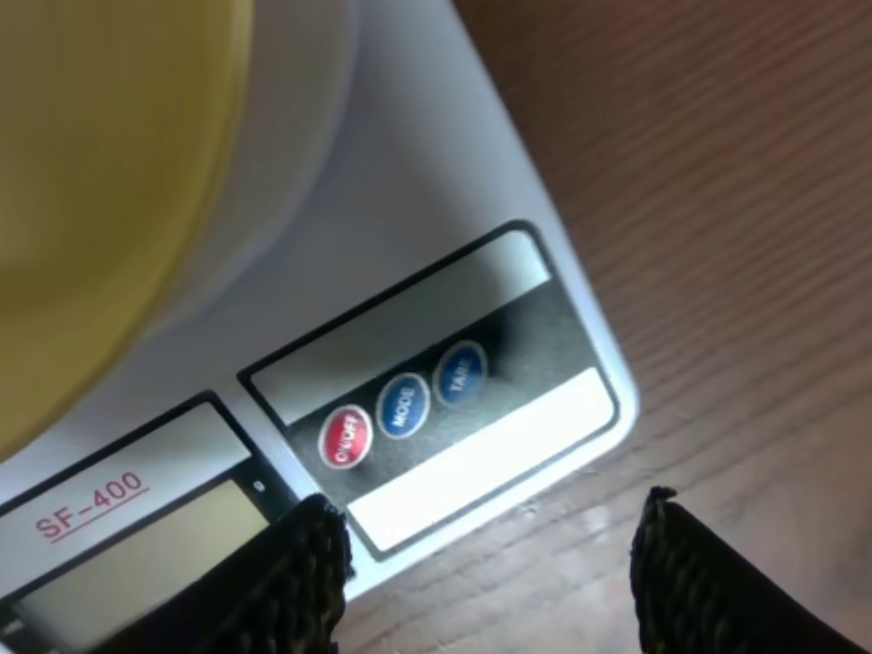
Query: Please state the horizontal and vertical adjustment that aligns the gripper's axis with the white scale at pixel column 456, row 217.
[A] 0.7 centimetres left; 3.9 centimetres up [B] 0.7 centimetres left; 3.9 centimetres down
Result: [A] 0.7 centimetres left; 3.9 centimetres up
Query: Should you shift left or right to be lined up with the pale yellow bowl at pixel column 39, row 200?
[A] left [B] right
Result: [A] left
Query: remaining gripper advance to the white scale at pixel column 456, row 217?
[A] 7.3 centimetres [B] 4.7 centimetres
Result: [B] 4.7 centimetres
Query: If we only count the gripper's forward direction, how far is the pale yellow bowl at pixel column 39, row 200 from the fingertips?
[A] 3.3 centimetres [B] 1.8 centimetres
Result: [B] 1.8 centimetres
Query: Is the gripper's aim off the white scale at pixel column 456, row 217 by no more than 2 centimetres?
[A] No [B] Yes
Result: [A] No
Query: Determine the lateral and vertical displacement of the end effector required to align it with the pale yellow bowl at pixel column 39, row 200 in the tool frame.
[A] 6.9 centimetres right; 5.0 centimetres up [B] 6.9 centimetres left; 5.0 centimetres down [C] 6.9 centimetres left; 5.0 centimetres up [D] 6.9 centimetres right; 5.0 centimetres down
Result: [C] 6.9 centimetres left; 5.0 centimetres up
